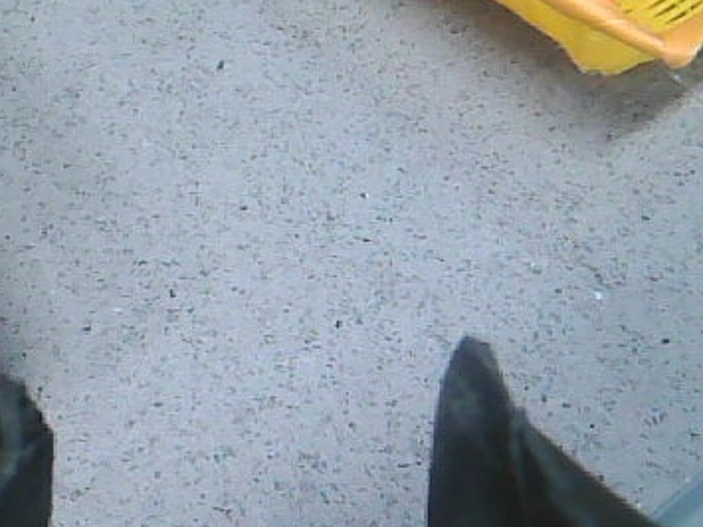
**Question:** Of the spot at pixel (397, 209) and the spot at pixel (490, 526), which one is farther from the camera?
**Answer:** the spot at pixel (397, 209)

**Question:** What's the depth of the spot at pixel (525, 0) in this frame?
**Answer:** about 15.3 inches

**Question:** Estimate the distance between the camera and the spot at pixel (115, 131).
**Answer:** about 15.5 inches

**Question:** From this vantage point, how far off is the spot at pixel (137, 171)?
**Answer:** about 15.1 inches

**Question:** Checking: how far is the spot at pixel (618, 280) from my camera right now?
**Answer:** about 14.6 inches

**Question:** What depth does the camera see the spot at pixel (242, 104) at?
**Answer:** about 16.0 inches

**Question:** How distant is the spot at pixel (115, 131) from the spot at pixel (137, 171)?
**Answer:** about 0.9 inches

